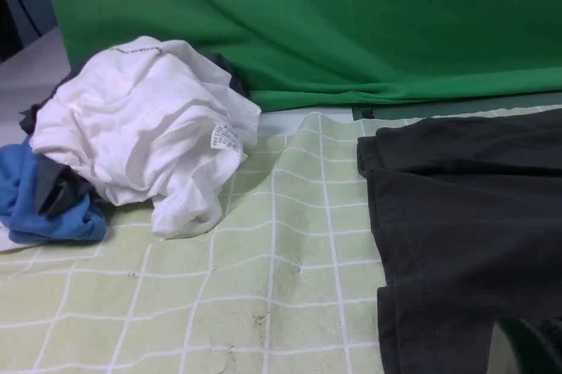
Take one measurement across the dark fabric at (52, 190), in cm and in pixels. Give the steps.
Actual span ~ 4.1 cm
Opposite edges: (37, 210), (70, 168)
Span in the image = sqrt((70 - 37)**2 + (210 - 168)**2) = 53 px
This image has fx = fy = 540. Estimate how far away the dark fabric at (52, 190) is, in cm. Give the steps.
Distance = focal length * actual span / span in the image = 540 * 4.1 / 53 = 41.8 cm
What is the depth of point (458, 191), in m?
0.444
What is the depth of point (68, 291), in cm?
36.5
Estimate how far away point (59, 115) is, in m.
0.449
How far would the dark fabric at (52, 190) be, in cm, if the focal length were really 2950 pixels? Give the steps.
Distance = focal length * actual span / span in the image = 2950 * 4.1 / 53 = 228.2 cm
